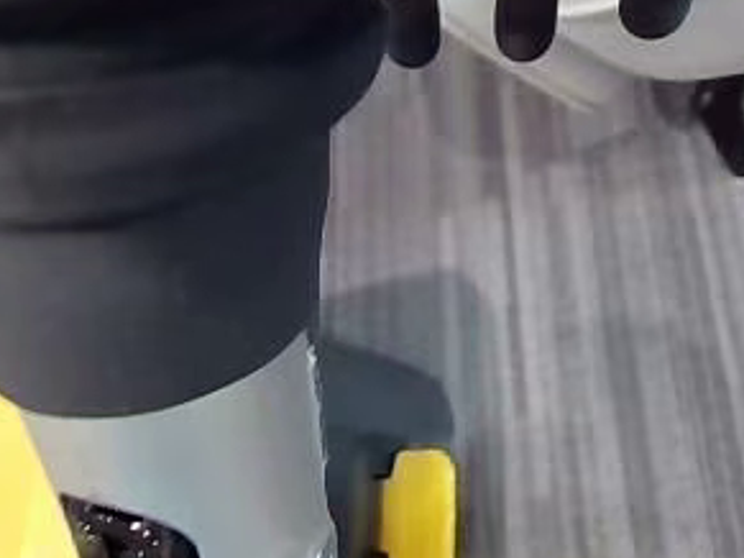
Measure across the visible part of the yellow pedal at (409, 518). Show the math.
Physical span ~ 7.5 cm
Opposite edges: (379, 518), (456, 518)
Span in the image = 456 - 379 = 77 px
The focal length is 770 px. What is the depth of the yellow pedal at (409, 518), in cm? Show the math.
Depth = focal length * physical span / span in the image = 770 * 7.5 / 77 = 75.0 cm
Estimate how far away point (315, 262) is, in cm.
7.7
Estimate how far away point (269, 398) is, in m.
0.072
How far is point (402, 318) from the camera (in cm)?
92.0
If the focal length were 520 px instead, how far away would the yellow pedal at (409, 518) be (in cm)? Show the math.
Depth = focal length * physical span / span in the image = 520 * 7.5 / 77 = 50.6 cm
